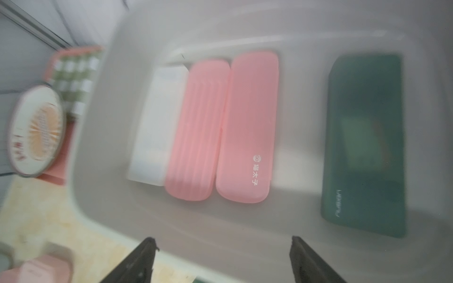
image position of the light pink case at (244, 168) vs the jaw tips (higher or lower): higher
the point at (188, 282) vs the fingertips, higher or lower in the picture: lower
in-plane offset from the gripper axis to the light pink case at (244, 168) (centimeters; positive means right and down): (2.7, 3.1)
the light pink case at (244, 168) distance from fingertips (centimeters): 12.6
